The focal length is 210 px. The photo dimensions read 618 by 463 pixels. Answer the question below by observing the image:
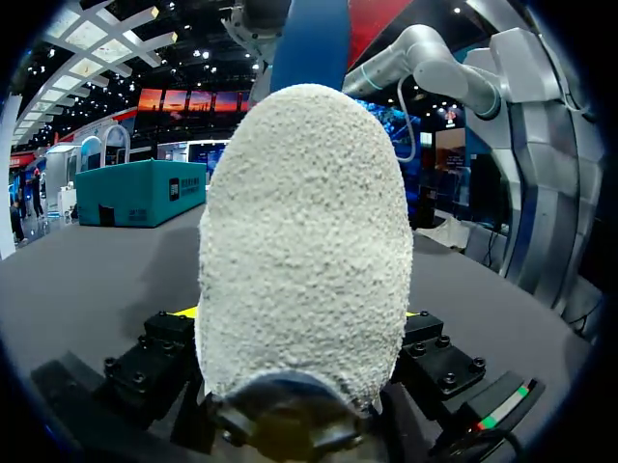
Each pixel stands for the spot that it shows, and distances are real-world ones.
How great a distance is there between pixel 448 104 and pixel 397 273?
587.3cm

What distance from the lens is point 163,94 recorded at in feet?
12.719

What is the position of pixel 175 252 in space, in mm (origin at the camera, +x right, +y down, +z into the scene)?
(-181, 30, 251)

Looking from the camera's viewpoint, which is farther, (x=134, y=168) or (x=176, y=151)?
(x=176, y=151)

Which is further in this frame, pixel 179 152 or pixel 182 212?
pixel 179 152

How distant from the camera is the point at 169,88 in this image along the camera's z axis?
3.867m

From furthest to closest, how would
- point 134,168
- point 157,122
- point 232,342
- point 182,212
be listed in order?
point 157,122, point 182,212, point 134,168, point 232,342

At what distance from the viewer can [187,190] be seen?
509mm

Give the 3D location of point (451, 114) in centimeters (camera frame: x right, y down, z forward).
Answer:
(365.0, -285.9, 338.2)

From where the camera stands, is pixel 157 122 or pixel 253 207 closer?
pixel 253 207

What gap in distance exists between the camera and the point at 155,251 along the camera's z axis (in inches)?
9.63

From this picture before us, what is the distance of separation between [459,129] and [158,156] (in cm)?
776.4

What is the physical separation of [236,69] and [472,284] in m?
6.548

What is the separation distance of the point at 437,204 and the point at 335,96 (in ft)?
17.579

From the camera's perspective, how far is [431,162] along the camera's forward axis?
432.1 cm

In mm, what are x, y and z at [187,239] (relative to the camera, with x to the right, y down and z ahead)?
(-192, 15, 305)

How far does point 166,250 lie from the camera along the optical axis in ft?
0.830

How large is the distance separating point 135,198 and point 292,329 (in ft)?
1.475

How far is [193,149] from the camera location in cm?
465.6

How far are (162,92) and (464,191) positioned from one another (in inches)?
282.62

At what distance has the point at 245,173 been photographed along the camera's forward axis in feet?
0.167

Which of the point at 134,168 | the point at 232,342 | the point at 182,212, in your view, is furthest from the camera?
the point at 182,212

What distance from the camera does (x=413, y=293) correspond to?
18.9 cm
